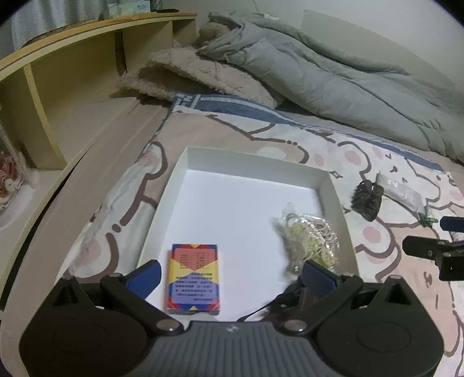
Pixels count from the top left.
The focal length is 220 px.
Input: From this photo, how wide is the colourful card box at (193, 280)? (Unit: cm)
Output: 6.3 cm.
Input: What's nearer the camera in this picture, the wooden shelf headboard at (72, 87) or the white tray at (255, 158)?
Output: The white tray.
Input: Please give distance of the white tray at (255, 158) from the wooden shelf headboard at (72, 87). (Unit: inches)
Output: 27.7 in.
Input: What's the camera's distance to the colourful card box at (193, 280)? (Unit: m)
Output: 0.246 m.
